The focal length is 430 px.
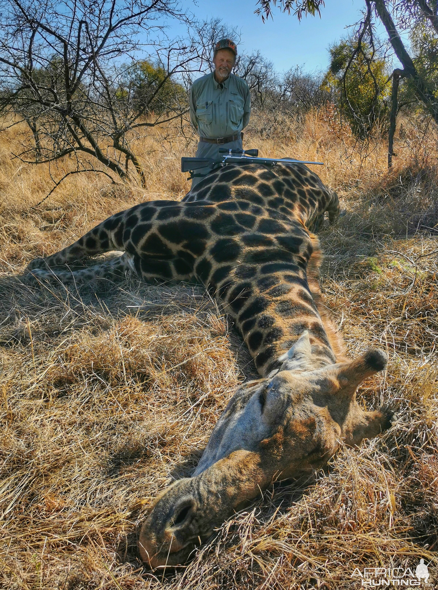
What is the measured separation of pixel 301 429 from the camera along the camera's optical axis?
1.88 metres

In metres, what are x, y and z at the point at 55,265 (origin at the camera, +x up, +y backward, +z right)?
(0.32, -4.59, -1.77)

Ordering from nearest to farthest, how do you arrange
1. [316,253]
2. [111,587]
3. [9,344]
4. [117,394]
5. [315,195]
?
[111,587] < [117,394] < [9,344] < [316,253] < [315,195]

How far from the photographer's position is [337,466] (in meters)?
2.16

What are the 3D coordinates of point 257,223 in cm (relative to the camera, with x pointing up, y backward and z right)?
(66, -390, 35)

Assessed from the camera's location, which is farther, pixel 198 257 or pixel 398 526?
pixel 198 257

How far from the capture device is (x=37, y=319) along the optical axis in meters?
3.53

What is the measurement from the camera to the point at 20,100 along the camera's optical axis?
737cm

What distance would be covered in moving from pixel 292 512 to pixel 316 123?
30.1ft

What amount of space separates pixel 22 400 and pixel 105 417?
542mm

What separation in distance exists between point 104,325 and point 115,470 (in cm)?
141

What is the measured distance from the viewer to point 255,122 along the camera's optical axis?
1261 centimetres

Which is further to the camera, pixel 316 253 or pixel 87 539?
pixel 316 253

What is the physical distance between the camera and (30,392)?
2.75 m

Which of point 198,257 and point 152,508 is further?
point 198,257

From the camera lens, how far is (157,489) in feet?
7.17

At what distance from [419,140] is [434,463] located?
5968mm

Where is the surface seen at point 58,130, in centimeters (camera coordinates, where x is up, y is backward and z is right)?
(269, -696, -263)

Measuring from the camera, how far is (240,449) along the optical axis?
1879 millimetres

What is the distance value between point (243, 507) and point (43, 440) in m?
1.22

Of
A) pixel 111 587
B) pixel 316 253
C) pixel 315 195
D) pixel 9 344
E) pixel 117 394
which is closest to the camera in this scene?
pixel 111 587

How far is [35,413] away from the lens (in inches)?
103

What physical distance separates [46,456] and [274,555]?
1297 mm
